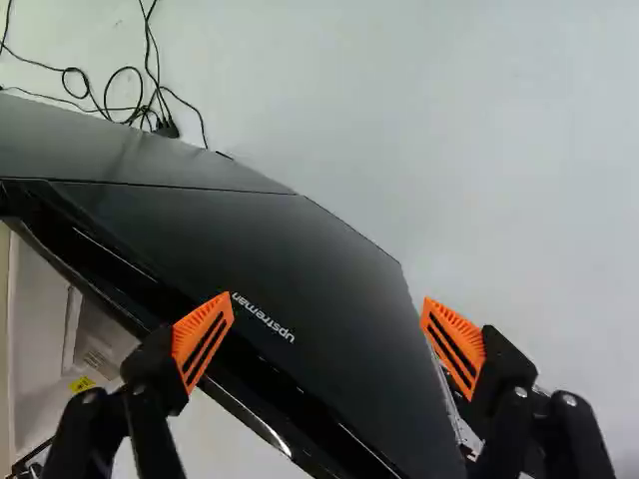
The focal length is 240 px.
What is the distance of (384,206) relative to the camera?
883 mm

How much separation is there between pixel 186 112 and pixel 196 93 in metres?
0.087

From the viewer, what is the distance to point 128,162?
0.350 meters

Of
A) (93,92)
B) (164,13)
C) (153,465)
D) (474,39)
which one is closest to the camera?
(153,465)

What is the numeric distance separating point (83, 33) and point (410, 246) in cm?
172.4

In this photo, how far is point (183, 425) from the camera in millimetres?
1325

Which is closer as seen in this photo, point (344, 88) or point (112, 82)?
point (344, 88)

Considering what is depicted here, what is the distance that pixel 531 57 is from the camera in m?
0.708

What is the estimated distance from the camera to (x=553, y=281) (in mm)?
808

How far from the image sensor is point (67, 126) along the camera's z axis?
0.364 m

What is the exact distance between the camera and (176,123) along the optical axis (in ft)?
3.275

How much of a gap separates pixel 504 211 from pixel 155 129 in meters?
1.415

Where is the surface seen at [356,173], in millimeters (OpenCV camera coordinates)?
(101, -285, 883)

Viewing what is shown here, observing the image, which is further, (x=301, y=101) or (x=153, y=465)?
(x=301, y=101)

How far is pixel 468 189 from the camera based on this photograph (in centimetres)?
81.4

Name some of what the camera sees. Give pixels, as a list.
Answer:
- dark cable (110,89)

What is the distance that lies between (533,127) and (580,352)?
79.8 cm

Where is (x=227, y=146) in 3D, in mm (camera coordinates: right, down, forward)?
(-417, -424, 970)
